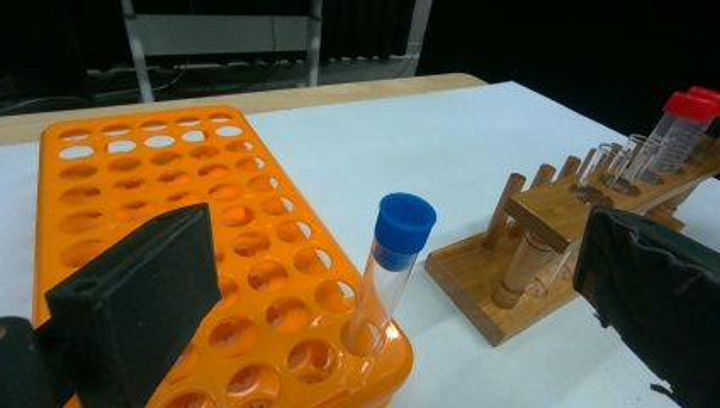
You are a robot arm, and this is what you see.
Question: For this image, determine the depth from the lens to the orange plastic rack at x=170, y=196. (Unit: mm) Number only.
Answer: 201

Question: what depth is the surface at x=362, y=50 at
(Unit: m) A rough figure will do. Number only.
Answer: 2.44

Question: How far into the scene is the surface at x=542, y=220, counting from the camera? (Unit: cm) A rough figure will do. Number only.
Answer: 17

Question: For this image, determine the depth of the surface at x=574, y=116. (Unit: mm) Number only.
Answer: 525

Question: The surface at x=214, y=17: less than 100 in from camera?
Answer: Yes

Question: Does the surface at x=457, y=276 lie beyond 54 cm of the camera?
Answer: No

